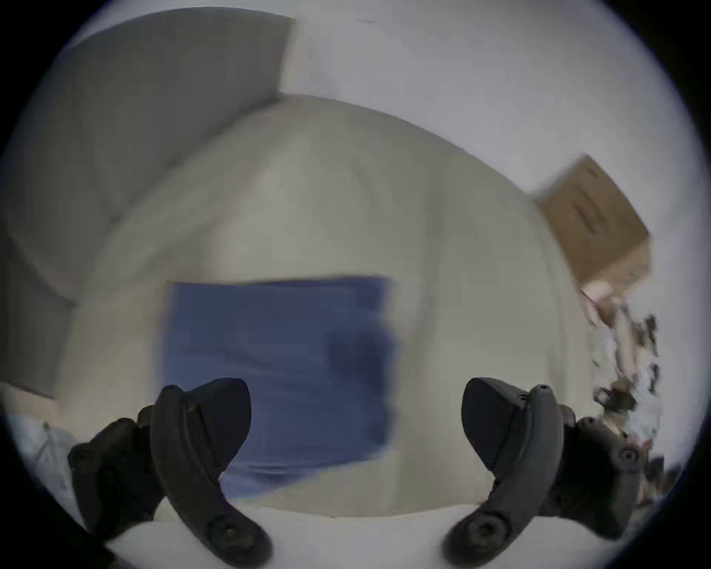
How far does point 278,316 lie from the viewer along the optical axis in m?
0.22

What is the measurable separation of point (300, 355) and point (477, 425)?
182 millimetres

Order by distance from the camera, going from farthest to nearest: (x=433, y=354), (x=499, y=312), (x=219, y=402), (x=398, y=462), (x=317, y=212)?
1. (x=499, y=312)
2. (x=317, y=212)
3. (x=433, y=354)
4. (x=398, y=462)
5. (x=219, y=402)

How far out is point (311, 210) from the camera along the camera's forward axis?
306mm

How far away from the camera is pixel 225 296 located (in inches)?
8.20

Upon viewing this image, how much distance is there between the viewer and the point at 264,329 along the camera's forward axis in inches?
8.23

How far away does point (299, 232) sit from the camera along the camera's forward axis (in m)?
0.28

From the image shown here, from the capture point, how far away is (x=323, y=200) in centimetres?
32.4

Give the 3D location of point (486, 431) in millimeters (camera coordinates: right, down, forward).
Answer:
(52, 59, 61)

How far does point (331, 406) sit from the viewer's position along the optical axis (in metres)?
0.20

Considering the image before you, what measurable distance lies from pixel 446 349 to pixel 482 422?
0.742 feet

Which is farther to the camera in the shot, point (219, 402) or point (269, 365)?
point (269, 365)

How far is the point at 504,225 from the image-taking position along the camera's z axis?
1.848 feet

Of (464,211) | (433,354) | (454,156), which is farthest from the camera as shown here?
(454,156)

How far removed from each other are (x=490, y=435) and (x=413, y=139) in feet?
2.74

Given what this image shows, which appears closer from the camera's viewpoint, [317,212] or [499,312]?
[317,212]

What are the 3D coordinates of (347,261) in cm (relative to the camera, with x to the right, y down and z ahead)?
(-1.1, -3.3, 28.5)

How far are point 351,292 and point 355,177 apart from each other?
0.25m

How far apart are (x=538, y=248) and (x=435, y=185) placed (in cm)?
58.0

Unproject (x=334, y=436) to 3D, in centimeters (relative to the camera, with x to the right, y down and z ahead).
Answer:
(-2.2, 15.6, 18.2)

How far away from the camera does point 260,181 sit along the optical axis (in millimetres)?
303

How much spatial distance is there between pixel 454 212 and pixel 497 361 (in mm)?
349

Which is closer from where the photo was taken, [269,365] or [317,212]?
[269,365]
